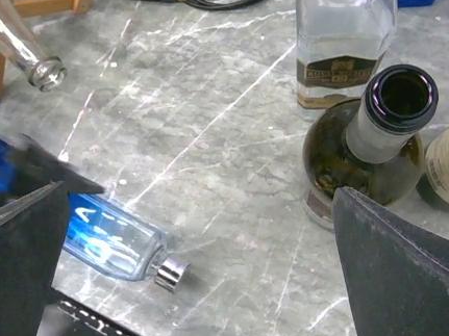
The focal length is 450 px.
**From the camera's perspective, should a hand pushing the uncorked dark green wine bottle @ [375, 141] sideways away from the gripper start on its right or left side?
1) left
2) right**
1) left

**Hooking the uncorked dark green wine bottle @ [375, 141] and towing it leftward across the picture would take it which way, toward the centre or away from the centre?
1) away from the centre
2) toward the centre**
2) toward the centre

